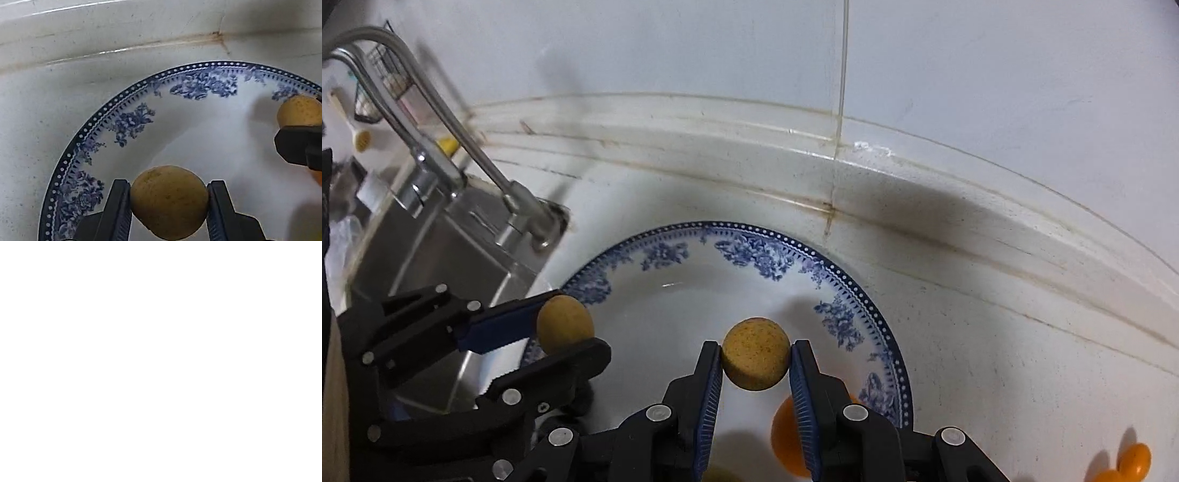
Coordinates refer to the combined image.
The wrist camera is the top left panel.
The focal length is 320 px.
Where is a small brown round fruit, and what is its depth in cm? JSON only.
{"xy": [170, 209], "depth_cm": 10.0}
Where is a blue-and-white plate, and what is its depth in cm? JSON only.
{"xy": [121, 130], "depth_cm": 17.4}
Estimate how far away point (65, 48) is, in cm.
20.7
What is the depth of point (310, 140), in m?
0.13
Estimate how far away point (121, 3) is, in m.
0.19
